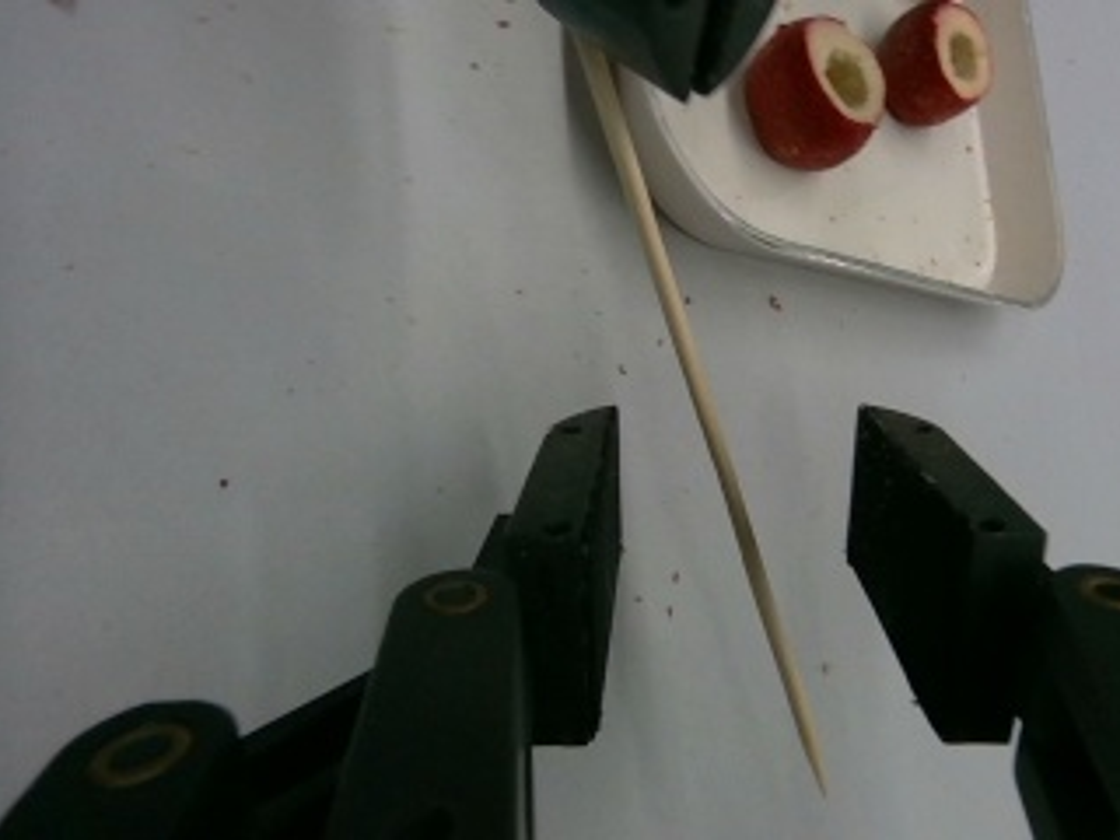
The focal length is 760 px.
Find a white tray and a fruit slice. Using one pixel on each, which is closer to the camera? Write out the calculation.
White tray: pixel (925, 218), depth ~ 20.7 cm
Fruit slice: pixel (817, 85), depth ~ 15.5 cm
Depths: 15.5 < 20.7
Answer: fruit slice
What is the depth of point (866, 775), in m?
0.163
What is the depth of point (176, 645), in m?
0.093
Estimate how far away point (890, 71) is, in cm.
19.6
